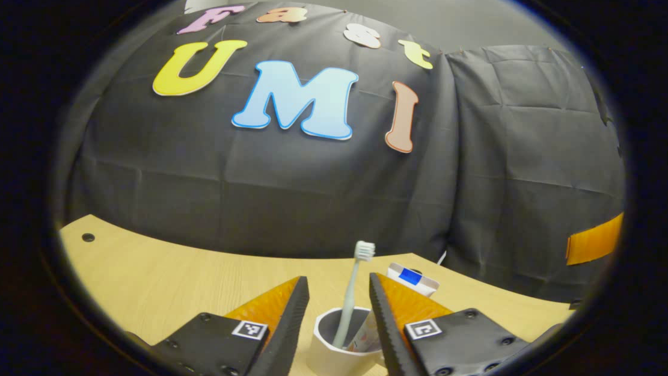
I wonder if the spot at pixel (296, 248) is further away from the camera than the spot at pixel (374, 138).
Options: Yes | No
No
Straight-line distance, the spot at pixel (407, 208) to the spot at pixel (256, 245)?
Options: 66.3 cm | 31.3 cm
66.3 cm
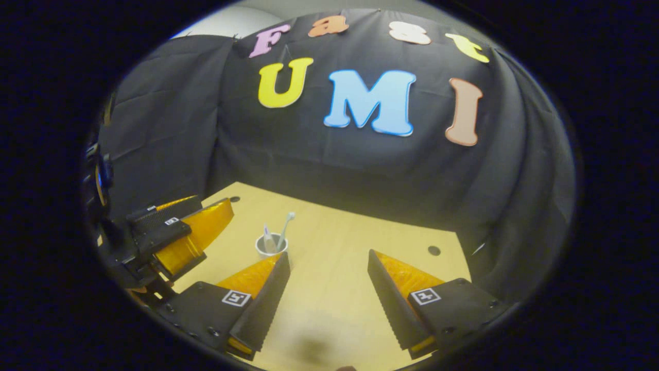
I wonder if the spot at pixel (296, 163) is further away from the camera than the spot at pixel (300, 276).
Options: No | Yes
Yes
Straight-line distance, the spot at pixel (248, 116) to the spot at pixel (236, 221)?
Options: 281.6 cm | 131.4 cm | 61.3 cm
61.3 cm
